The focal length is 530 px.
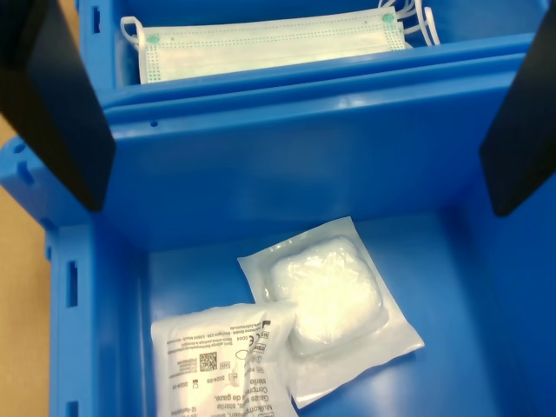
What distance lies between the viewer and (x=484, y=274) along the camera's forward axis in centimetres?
30.3

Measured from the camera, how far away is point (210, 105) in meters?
0.21

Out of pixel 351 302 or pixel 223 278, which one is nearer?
pixel 351 302

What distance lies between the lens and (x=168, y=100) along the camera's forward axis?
0.714 feet

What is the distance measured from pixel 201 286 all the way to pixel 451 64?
173 mm

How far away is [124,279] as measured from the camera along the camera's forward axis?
282mm

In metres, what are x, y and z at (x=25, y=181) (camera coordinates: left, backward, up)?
(0.099, -0.210, 0.010)

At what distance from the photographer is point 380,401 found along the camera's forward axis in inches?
10.99

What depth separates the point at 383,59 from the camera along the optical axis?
8.60 inches

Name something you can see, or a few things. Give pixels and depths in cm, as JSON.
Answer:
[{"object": "cotton packet", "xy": [221, 364], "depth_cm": 23.9}, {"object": "bin", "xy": [96, 330], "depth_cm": 22.9}, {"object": "padded packet", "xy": [334, 301], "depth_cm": 27.3}]

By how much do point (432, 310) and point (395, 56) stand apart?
148 millimetres

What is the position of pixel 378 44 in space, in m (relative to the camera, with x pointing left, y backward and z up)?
(-0.067, -0.368, 0.111)

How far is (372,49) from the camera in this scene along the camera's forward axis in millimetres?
366

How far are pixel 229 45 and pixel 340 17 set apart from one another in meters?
0.08

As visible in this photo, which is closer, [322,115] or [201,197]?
[322,115]

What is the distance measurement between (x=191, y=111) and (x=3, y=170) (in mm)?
74

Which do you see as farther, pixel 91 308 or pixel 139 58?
pixel 139 58

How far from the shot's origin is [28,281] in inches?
11.50
